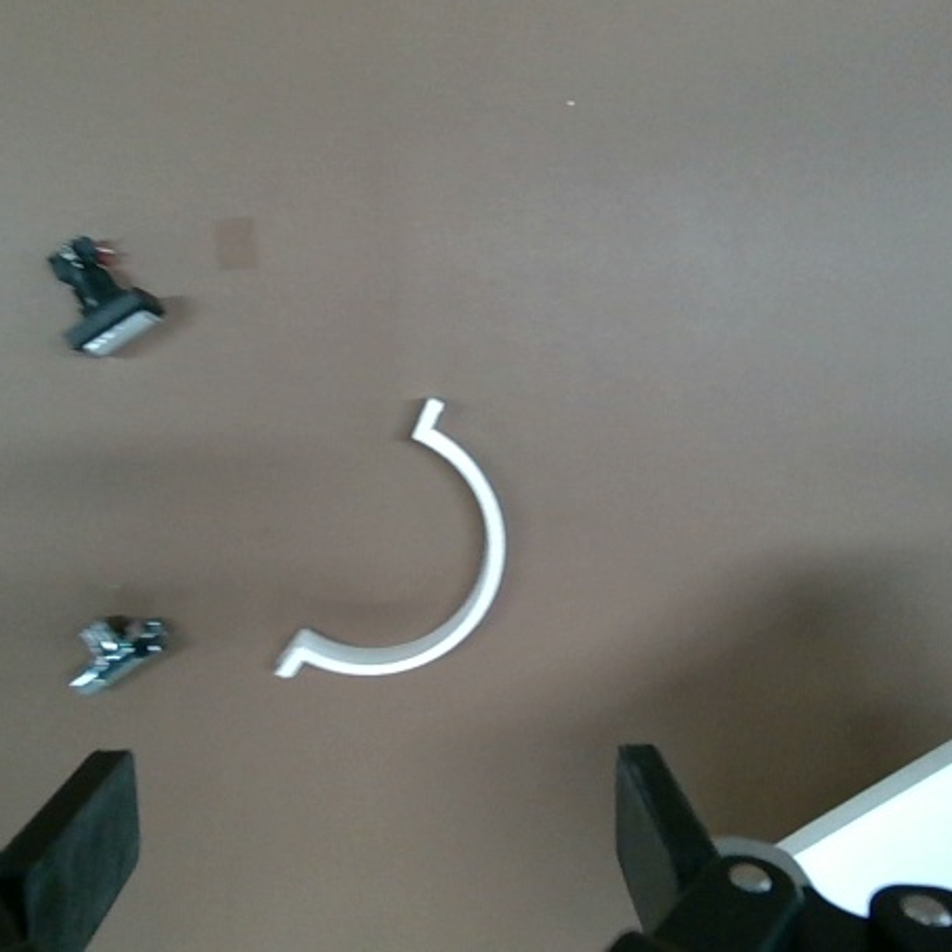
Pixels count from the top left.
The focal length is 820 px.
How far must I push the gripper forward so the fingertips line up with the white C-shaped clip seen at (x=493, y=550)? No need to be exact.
34 centimetres

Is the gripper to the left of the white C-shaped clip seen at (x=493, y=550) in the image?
Yes

